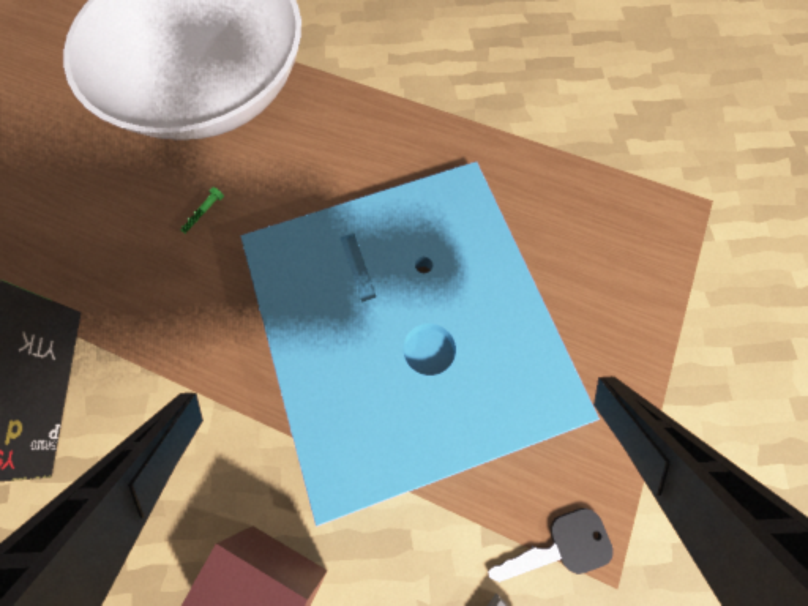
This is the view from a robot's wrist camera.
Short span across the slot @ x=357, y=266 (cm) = 0.8
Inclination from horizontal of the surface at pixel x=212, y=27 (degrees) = 37
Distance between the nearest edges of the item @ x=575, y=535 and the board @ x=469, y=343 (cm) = 3.2
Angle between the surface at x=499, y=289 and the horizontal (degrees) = 0
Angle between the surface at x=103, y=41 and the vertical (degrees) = 32
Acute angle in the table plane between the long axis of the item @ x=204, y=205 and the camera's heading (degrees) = 36
